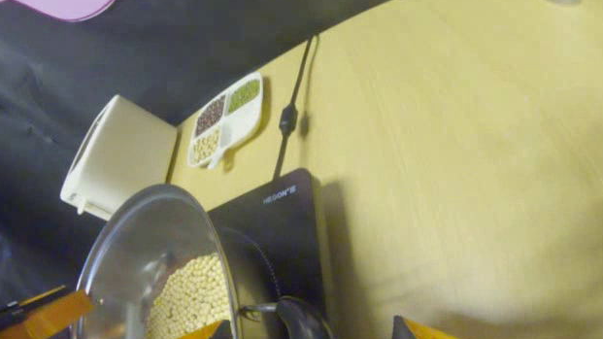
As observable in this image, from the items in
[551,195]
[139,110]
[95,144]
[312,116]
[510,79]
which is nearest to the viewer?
[551,195]

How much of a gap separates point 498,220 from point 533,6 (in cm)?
32.5

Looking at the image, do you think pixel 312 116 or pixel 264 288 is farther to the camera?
pixel 312 116

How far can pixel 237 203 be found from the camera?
0.950 feet

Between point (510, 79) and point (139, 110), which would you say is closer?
point (510, 79)

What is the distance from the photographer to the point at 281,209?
0.830 ft

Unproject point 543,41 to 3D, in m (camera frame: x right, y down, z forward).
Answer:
(0.254, -0.165, 0.232)

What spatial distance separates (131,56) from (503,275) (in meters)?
0.64

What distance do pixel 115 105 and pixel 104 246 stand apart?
33.7 centimetres

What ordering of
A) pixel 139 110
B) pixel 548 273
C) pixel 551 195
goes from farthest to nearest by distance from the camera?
pixel 139 110
pixel 551 195
pixel 548 273

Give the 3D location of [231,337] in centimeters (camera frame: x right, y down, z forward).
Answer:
(-3.6, 9.5, 13.3)

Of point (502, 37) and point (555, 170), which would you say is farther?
point (502, 37)

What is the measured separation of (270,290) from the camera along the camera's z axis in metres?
0.20

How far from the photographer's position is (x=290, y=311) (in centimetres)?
14.6

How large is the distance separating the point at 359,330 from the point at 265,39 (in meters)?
0.49

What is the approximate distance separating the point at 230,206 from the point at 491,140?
24.6cm

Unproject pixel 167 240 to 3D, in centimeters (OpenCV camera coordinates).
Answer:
(-12.7, 7.4, 27.1)

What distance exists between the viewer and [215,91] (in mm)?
579

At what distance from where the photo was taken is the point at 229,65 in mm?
528

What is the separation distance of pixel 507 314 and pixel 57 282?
83.7cm

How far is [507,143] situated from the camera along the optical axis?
0.22m

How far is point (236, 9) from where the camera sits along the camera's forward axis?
16.85 inches

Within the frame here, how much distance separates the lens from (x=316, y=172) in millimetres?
325
